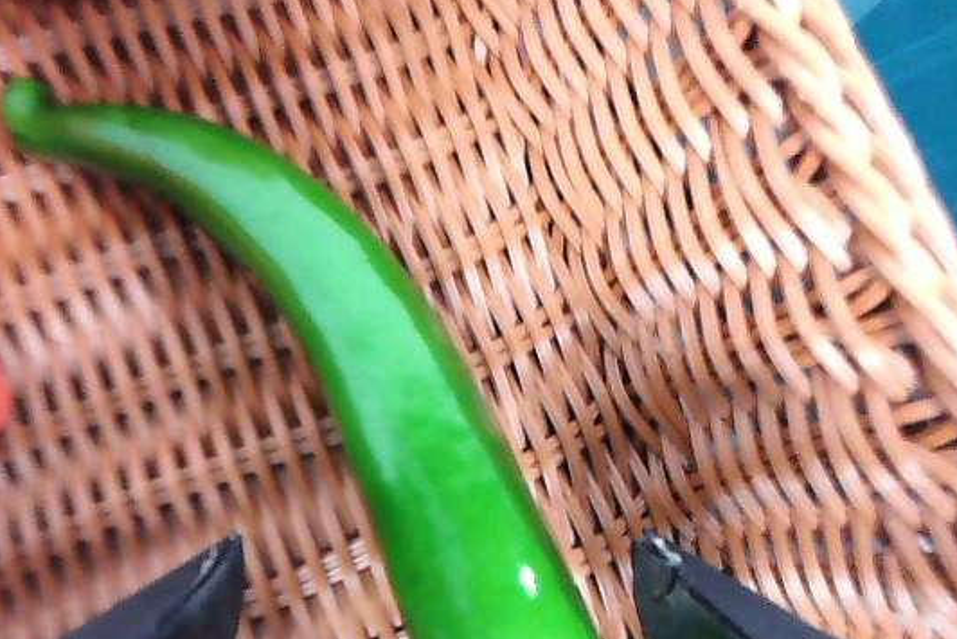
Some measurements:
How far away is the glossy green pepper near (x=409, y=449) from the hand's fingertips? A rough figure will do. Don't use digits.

two centimetres

